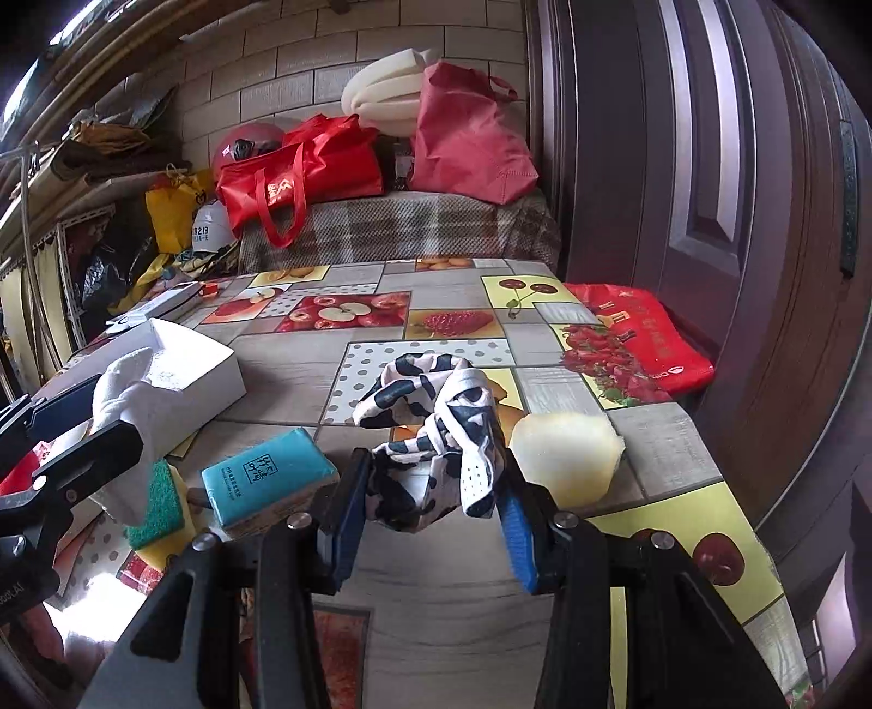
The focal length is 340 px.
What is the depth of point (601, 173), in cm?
55.4
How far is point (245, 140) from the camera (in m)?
0.630
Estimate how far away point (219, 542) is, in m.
0.066
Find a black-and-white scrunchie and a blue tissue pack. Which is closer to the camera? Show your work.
Black-and-white scrunchie: pixel (455, 458), depth ≈ 10.3 cm
Blue tissue pack: pixel (271, 481), depth ≈ 15.6 cm
Comparison: 10.3 < 15.6
Closer: black-and-white scrunchie
